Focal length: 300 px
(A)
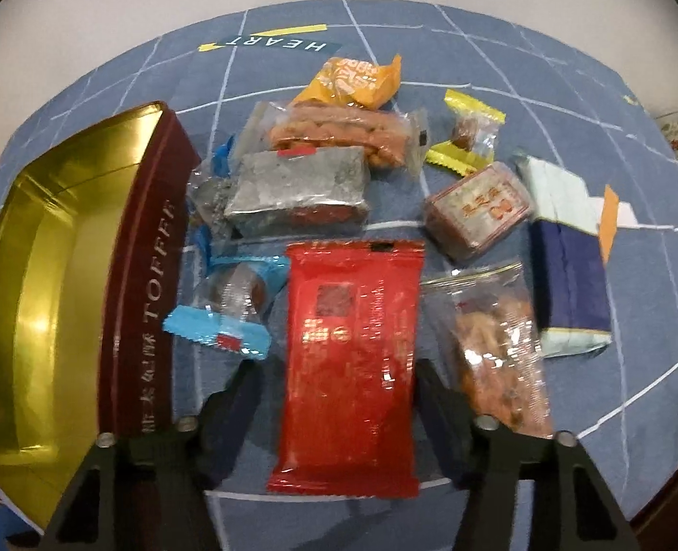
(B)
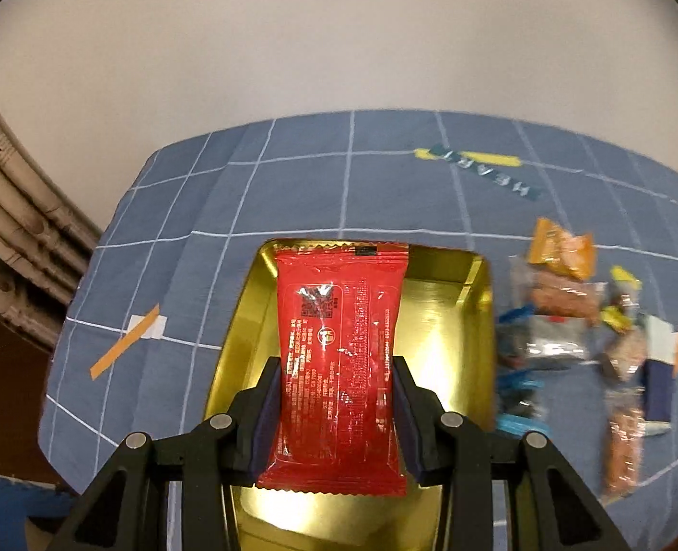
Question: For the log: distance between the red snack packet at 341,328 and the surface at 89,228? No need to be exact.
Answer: 41 in.

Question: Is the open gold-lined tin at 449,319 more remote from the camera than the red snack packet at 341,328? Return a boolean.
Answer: True

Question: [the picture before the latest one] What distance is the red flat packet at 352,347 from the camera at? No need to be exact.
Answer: 4 in.

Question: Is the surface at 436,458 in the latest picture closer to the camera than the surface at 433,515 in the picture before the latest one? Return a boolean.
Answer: True

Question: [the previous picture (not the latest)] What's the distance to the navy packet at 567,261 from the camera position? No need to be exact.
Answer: 5 in.

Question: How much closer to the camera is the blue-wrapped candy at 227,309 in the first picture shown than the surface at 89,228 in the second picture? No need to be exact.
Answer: 24 in.

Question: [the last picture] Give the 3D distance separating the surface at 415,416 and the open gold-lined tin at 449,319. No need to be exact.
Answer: 6 in.

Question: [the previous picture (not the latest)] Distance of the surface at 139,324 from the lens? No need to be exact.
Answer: 4 in.

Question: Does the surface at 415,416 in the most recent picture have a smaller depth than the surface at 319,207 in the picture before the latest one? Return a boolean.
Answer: True

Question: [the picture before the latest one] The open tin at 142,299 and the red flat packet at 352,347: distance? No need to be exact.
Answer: 4 in.

